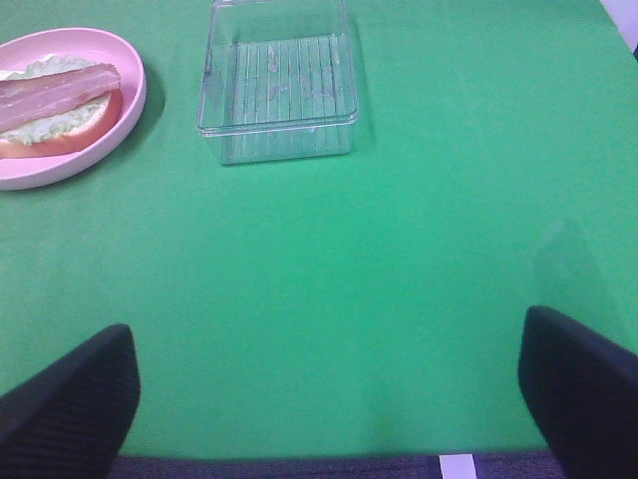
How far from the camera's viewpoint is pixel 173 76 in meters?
0.51

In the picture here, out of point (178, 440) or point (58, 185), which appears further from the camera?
point (58, 185)

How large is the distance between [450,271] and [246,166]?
0.19m

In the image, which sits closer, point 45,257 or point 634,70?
point 45,257

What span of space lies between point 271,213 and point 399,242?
0.10 meters

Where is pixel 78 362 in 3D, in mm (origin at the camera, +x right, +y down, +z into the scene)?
(-46, 27, 97)

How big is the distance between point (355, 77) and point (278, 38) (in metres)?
0.11

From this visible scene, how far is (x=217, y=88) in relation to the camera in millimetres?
477

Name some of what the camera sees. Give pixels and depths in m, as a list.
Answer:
- tray [278,96]: 0.483 m

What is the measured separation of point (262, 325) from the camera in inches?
13.82

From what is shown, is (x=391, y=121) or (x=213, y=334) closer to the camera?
(x=213, y=334)

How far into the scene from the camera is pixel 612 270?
353mm

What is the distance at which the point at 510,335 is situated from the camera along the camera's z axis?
33.3cm

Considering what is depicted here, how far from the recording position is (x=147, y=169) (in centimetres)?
44.1

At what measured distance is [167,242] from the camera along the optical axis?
397mm

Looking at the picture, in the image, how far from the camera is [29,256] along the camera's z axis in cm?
39.9

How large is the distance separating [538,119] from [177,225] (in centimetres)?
32.1

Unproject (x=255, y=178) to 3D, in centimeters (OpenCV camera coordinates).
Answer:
(-5.4, -3.8, 42.6)
